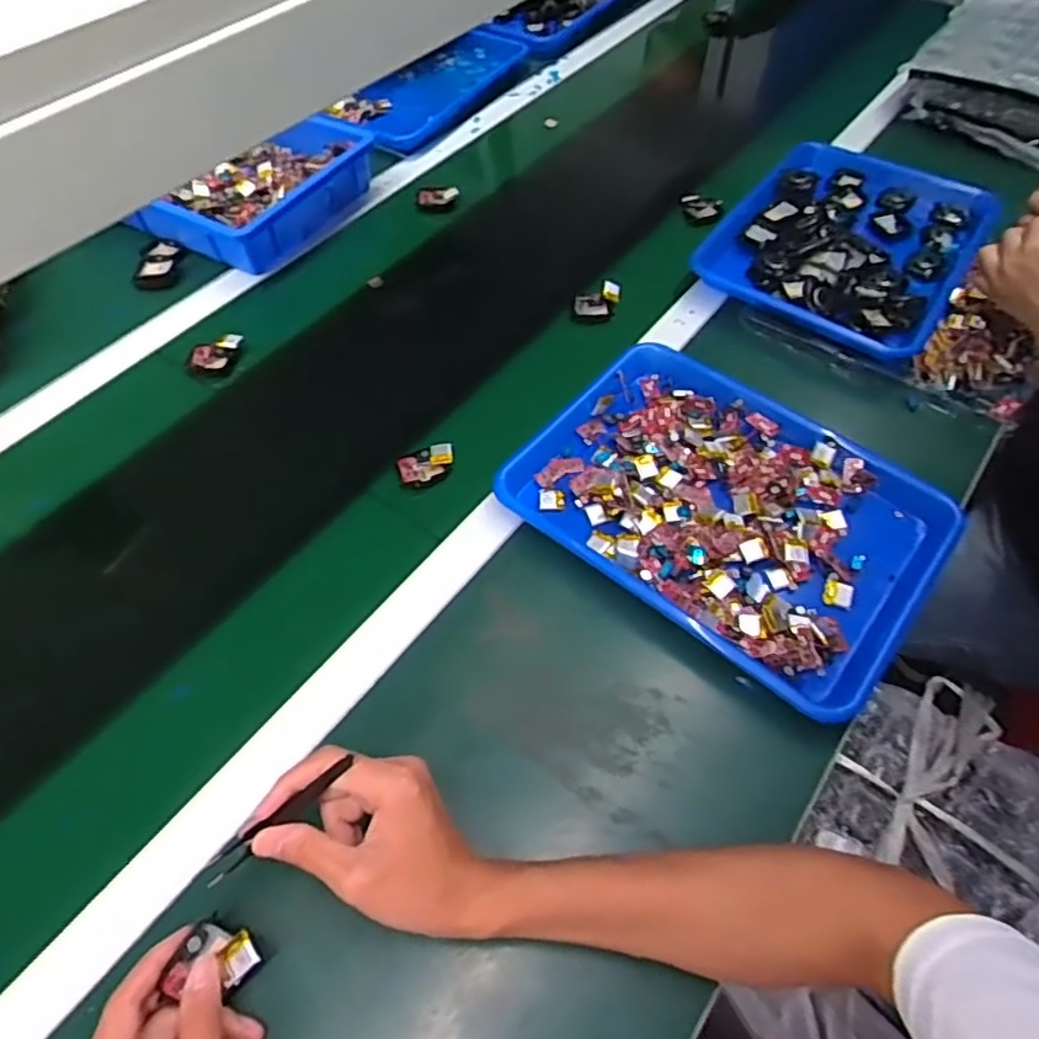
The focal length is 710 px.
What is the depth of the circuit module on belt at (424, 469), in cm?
64.9
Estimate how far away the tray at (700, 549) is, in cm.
61.8
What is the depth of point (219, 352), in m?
0.728
